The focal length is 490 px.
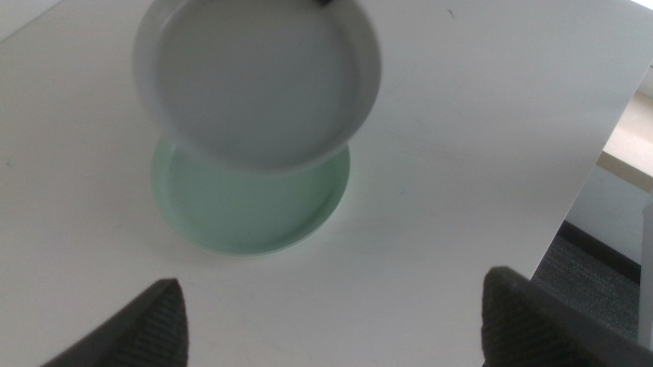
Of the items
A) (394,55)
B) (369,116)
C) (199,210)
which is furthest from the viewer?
(394,55)

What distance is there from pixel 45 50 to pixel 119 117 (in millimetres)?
150

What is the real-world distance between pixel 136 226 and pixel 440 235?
0.937 ft

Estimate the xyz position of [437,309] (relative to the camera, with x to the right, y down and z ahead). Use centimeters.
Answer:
(9.5, 10.8, 41.7)

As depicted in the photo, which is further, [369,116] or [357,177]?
[369,116]

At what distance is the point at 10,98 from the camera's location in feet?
1.783

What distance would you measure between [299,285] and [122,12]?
0.427 m

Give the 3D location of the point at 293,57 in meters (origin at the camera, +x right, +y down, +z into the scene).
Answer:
(-0.029, -0.110, 0.426)

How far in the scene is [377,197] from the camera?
47.4 centimetres

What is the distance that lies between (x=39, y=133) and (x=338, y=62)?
328 mm

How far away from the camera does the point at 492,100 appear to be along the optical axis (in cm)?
53.5

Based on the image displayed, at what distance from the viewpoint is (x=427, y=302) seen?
420 mm

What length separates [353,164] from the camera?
494mm

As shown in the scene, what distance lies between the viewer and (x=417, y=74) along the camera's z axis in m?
0.558

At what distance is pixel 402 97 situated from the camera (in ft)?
1.772

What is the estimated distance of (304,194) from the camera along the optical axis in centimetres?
47.5

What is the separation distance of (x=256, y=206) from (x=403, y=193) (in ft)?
0.473

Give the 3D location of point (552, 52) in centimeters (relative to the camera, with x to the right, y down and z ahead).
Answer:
(26.3, -15.3, 57.2)

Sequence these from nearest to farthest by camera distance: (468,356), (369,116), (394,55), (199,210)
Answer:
(468,356), (199,210), (369,116), (394,55)

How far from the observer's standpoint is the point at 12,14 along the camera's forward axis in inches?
22.20

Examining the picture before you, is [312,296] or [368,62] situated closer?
[312,296]

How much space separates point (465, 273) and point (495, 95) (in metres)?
0.216

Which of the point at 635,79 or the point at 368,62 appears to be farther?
the point at 635,79
